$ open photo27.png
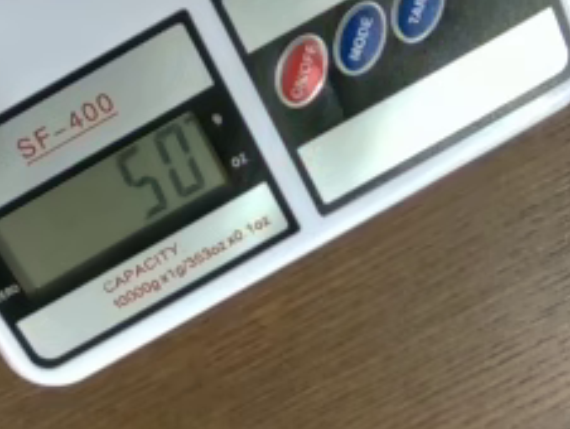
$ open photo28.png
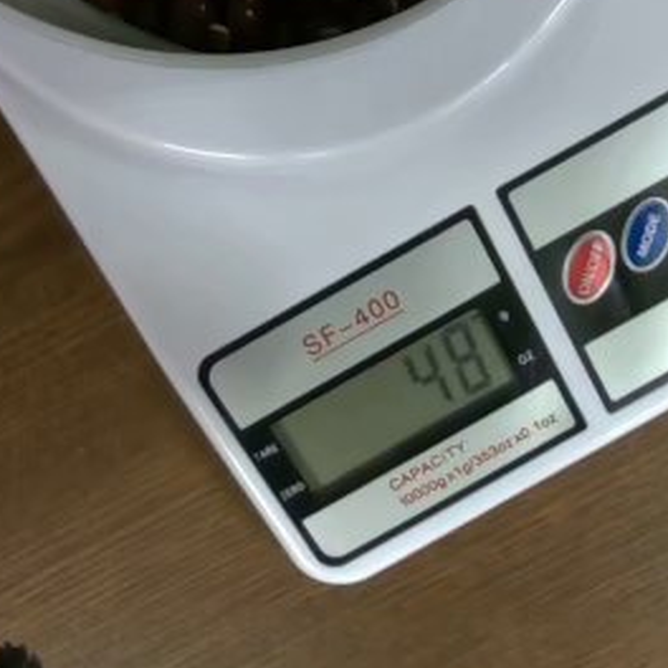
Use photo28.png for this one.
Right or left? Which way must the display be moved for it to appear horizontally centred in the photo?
left
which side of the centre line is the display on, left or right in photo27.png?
left
